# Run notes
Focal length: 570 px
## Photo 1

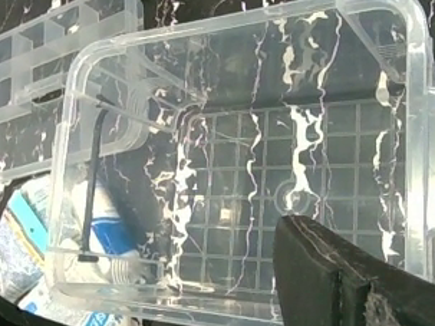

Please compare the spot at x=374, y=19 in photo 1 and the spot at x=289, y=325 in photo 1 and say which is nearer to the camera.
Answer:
the spot at x=289, y=325 in photo 1
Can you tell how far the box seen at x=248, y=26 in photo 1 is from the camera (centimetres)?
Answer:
30.0 centimeters
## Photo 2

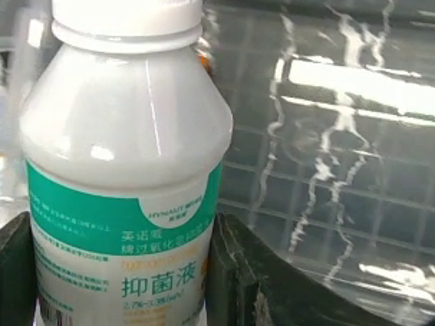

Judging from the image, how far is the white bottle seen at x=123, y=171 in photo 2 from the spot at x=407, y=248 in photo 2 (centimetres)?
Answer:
23.9 centimeters
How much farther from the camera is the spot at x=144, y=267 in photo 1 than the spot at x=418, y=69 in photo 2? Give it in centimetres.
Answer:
13.1 centimeters
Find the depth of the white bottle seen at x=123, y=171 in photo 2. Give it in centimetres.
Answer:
10.2 centimeters
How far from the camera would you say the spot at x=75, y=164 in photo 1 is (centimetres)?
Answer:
35.6 centimeters
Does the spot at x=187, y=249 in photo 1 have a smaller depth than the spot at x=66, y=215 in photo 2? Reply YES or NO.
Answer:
NO
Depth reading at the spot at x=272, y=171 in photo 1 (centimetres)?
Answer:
41.0 centimeters
